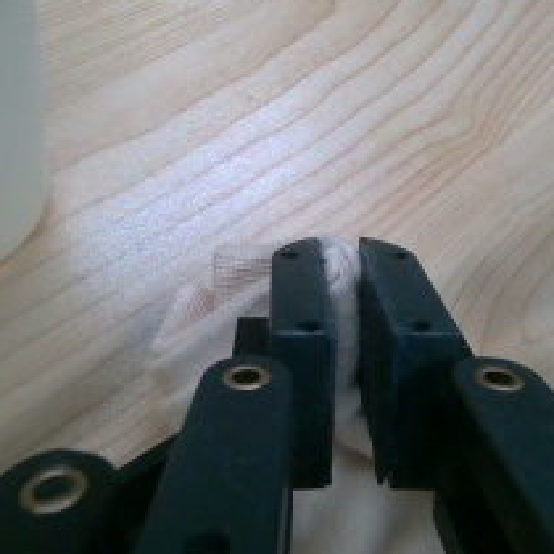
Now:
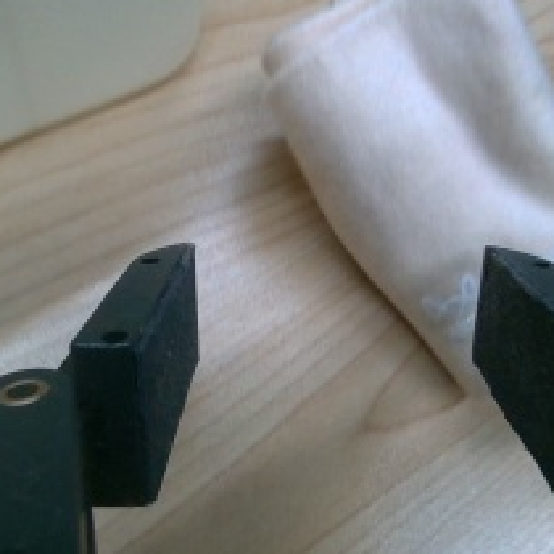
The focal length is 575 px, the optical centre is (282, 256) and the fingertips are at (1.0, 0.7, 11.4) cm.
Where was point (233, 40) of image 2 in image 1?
[96, 176]
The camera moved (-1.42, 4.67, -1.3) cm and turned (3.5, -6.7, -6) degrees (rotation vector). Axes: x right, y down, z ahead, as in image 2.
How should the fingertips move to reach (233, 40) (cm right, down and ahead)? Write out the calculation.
In image 1: (96, 176)
Lens distortion: small
Corrected for the turn = (96, 176) rotated by (-3.5, 6.7, 6) degrees = (176, 198)
Shift in y = 198 - 40 = 158 px
Pixels from centre = 198 - 256 = -58 px
Depth = (focal length × move down - pixels from centre × move ahead) / shift = (575 × 4.67 - (-58) × (-1.3)) / 158 = (2685.25 - 75.4) / 158 = 2609.85 / 158 = 16.5 cm
Right of the camera = (x - centre x) × depth / focal length = (233 - 282) × 16.5 / 575 = -1.4 cm
Down from the camera = (y - centre y) × depth / focal length = (40 - 256) × 16.5 / 575 = -6.2 cm
Offset = (right, down, depth) - fingertips = (-1.4, -6.2, 16.5) - (1.0, 0.7, 11.4) = (-2.4, -6.9, 5.1) cm
Between the fingers? no
